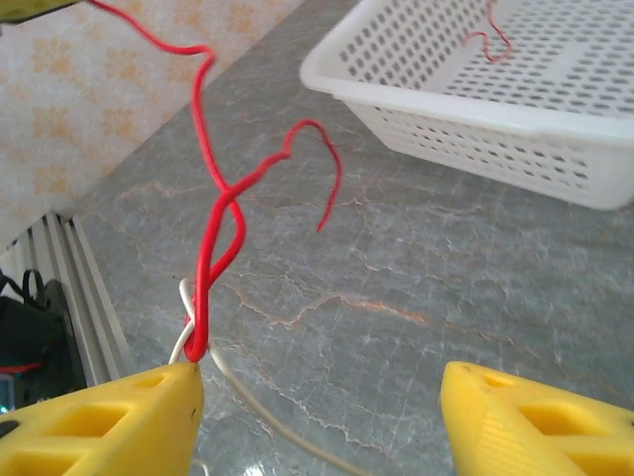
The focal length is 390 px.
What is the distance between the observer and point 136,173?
581mm

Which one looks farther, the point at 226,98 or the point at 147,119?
the point at 147,119

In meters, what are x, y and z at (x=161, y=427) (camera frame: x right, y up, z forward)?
(-0.030, -0.036, 0.073)

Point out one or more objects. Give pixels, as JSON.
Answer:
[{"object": "white cable", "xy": [252, 402]}]

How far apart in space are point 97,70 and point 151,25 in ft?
0.367

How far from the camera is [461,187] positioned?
304mm

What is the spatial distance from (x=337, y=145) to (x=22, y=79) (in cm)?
48.6

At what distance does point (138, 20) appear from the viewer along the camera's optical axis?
60.2 cm

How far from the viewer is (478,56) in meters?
0.379

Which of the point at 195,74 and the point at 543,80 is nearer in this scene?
the point at 543,80

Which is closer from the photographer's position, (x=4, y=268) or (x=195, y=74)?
(x=4, y=268)

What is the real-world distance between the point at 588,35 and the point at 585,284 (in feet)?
0.783

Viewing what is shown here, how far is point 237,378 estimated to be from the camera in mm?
287

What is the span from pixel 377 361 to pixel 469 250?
0.099 metres

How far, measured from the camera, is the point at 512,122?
180 millimetres

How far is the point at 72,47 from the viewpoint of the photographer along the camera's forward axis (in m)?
0.569

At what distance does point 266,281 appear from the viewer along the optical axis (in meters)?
0.336

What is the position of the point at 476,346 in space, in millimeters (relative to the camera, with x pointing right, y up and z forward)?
(93, -67, 231)
